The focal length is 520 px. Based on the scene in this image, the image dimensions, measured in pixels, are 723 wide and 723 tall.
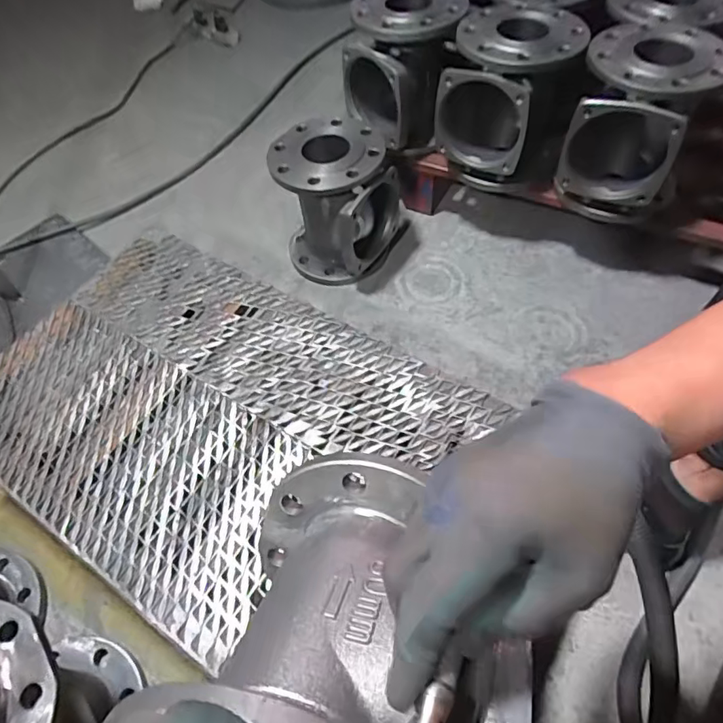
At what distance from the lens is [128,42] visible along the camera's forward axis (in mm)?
1261

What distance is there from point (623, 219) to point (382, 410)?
57.7cm

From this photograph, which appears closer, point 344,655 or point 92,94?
point 344,655

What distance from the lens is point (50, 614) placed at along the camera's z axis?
69.4 cm

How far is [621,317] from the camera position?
36.45 inches

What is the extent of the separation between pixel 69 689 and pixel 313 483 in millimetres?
385

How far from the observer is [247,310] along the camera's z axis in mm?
716

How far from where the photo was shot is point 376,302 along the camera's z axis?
0.98 m

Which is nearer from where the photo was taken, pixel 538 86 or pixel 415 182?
pixel 538 86

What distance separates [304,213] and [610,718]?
871mm

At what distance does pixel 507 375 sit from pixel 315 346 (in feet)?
1.20

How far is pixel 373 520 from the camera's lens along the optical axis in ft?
1.32

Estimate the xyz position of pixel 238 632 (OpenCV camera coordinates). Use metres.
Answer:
(-0.117, 0.257, 0.498)

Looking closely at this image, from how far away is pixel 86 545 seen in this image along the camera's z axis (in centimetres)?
54.9

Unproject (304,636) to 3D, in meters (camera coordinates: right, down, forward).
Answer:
(-0.032, 0.157, 0.300)

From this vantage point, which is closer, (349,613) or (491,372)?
(349,613)

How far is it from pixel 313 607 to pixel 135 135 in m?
1.55

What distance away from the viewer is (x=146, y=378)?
0.66 meters

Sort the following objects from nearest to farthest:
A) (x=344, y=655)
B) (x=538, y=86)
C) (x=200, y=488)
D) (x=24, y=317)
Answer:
(x=344, y=655)
(x=200, y=488)
(x=538, y=86)
(x=24, y=317)

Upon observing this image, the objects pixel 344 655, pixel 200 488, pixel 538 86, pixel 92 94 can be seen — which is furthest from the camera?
pixel 92 94

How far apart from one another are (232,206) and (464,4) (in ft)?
1.83

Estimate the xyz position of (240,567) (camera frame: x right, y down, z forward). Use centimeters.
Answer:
(-12.2, 20.8, 53.0)

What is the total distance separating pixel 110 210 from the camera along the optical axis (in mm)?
1106
